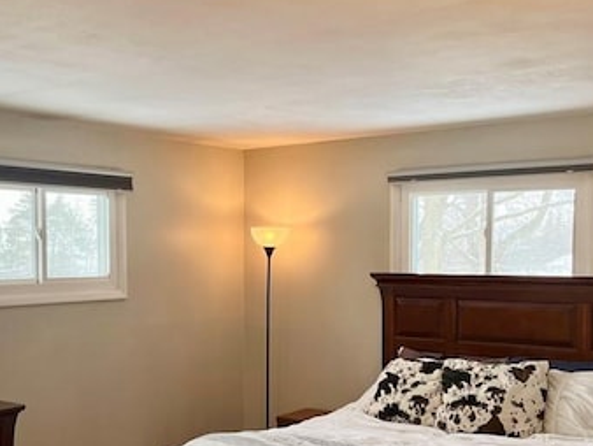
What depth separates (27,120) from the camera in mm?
4116

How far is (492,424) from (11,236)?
101 inches

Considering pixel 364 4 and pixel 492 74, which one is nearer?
pixel 364 4

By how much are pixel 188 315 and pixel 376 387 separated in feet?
4.64

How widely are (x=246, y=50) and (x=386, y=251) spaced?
7.77 feet

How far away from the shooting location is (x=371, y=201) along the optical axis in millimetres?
5042

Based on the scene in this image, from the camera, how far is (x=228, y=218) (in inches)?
214

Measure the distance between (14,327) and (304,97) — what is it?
185 cm

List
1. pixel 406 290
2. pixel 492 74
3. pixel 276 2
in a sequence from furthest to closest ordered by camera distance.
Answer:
pixel 406 290, pixel 492 74, pixel 276 2

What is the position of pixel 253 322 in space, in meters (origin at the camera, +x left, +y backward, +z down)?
(0.30, -5.50, 0.68)

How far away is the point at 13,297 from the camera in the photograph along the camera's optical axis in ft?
13.1

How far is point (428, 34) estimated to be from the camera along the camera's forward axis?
2726 millimetres

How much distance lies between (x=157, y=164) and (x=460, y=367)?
2144 mm

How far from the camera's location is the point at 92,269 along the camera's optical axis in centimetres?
450

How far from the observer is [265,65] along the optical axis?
3.11 meters

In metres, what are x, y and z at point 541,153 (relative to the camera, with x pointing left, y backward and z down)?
(-1.31, -4.51, -0.36)

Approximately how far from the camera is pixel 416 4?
2.41 meters

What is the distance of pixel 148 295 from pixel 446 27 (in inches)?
108

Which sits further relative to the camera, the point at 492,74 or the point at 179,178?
the point at 179,178

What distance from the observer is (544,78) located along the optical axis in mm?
3467

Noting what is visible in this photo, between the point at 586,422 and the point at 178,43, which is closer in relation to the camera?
the point at 178,43

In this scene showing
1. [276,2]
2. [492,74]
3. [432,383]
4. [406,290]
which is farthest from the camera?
[406,290]

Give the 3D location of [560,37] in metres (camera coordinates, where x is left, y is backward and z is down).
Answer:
(-0.87, -2.83, -0.61)
